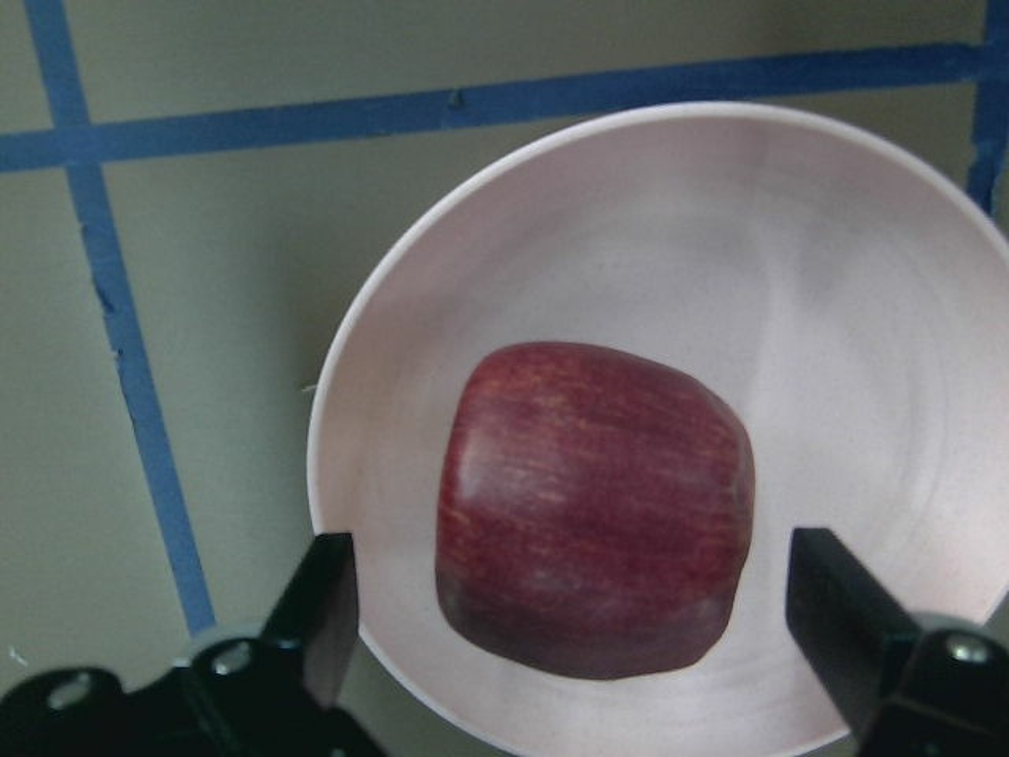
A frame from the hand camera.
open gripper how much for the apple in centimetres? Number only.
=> 6.4
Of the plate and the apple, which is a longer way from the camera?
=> plate
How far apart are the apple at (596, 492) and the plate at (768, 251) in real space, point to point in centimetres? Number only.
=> 9.0
